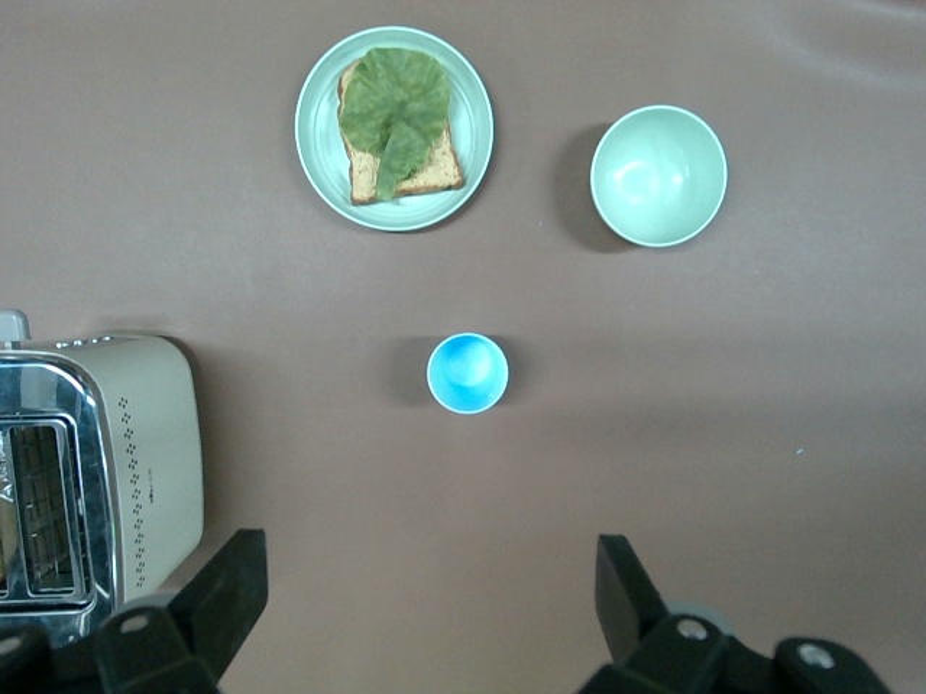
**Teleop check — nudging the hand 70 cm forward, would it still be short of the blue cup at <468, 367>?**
no

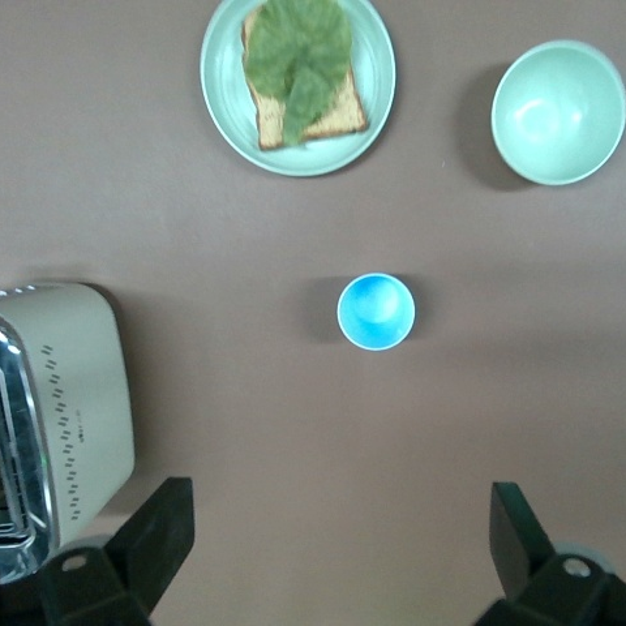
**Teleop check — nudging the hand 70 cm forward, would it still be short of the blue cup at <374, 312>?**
no

